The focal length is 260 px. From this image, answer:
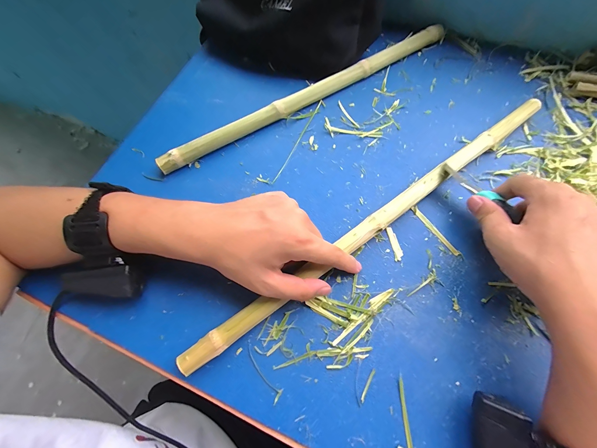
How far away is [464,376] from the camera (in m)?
0.236

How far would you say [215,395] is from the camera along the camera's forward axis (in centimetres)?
23.7

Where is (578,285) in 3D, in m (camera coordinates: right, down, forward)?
(0.194, 0.043, 0.179)

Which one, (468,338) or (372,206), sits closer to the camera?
(468,338)

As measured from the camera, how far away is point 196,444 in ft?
1.348

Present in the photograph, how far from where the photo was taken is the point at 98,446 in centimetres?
24.8

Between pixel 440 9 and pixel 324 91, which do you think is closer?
pixel 324 91

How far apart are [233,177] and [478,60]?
41.9cm

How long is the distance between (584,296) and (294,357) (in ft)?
0.734

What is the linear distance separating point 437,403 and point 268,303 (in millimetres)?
174

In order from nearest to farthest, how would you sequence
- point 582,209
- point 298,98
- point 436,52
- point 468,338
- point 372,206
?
1. point 582,209
2. point 468,338
3. point 372,206
4. point 298,98
5. point 436,52

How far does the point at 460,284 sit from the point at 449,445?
0.460ft

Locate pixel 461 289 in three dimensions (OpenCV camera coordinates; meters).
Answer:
(0.168, 0.067, 0.267)

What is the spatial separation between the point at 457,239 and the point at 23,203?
0.441m

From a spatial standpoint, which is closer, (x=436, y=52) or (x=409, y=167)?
(x=409, y=167)

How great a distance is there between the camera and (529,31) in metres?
0.391

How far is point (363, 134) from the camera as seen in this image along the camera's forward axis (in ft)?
1.147

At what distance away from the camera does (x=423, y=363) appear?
0.793 ft

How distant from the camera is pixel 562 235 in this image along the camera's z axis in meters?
0.195

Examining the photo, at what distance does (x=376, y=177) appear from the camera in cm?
32.3

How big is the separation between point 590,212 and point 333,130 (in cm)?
26.2

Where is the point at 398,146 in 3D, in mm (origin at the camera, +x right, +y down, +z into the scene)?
(133, -103, 341)

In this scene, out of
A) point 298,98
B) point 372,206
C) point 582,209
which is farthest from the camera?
point 298,98
